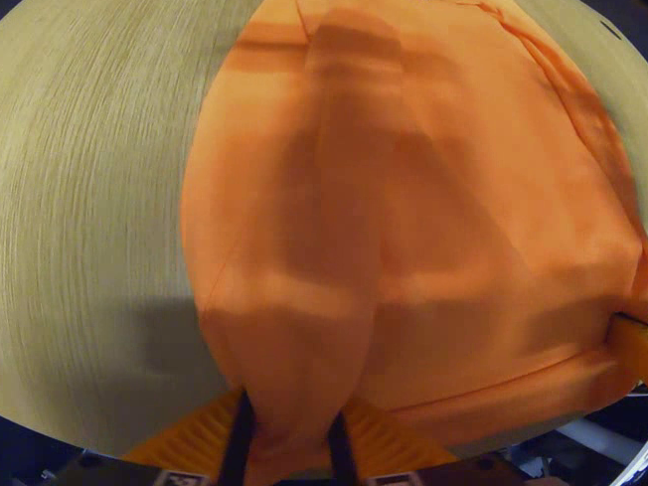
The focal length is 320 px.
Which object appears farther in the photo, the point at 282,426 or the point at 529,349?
the point at 529,349

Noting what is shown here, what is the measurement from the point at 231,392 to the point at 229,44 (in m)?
0.210

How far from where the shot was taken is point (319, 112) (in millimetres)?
142

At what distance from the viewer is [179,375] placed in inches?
5.22

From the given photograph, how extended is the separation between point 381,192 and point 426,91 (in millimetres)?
76

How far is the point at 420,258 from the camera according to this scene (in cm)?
14.2

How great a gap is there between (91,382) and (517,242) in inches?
9.87

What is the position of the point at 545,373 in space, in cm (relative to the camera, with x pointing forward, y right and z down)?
(14.6, 14.1, 8.6)

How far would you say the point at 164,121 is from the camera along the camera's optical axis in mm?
139

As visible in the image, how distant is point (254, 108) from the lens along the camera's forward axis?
0.142 metres

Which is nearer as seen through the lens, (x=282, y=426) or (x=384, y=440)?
(x=384, y=440)

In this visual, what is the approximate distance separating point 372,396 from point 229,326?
77mm

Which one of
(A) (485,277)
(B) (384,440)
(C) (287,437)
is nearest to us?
(B) (384,440)

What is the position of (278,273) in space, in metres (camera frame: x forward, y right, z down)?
(0.130, -0.019, 0.014)

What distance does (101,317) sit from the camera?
12.9 centimetres

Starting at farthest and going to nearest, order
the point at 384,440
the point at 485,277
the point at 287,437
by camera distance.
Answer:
1. the point at 485,277
2. the point at 287,437
3. the point at 384,440

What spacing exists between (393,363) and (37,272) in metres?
0.200

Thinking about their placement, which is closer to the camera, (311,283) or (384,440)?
(384,440)

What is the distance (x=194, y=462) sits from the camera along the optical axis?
67 millimetres

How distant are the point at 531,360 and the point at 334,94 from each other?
7.74 inches

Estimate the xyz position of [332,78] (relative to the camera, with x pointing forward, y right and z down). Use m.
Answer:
(0.143, 0.007, -0.096)

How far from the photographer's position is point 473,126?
0.152 meters

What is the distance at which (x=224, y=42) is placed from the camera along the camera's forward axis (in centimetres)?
14.5
